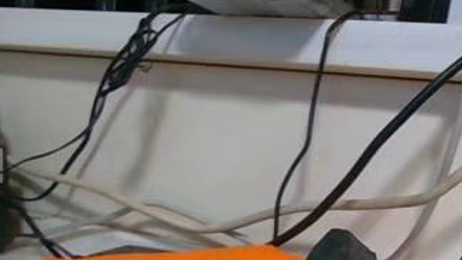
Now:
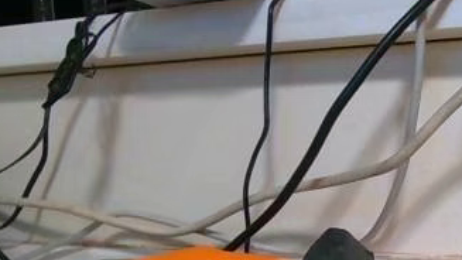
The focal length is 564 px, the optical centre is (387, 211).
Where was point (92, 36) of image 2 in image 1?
[154, 32]
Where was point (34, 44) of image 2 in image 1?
[95, 31]
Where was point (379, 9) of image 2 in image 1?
[430, 47]
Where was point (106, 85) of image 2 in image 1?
[157, 79]
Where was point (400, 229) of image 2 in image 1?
[420, 258]
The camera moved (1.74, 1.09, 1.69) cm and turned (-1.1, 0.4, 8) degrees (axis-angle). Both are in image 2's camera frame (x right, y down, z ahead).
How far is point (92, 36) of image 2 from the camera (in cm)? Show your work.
Same point in image 1: (154, 32)
Lens distortion: small
With the camera's turn undone = (154, 32) rotated by (1.1, -0.4, -8) degrees = (124, 54)
Disparity in x = 124 - 92 = 32 px
Pixels from centre = 124 - 387 = -263 px
Depth = (focal length * move right - pixels from centre * move ahead) / disparity = (564 * 1.74 - (-263) * 1.69) / 32 = (981.36 - (-444.47)) / 32 = 1425.83 / 32 = 44.6 cm
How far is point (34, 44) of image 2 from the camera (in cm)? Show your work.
Same point in image 1: (95, 31)
Lens distortion: small
With the camera's turn undone = (95, 31) rotated by (1.1, -0.4, -8) degrees = (65, 62)
Disparity in x = 65 - 34 = 31 px
Pixels from centre = 65 - 387 = -322 px
Depth = (focal length * move right - pixels from centre * move ahead) / disparity = (564 * 1.74 - (-322) * 1.69) / 31 = (981.36 - (-544.18)) / 31 = 1525.54 / 31 = 49.2 cm
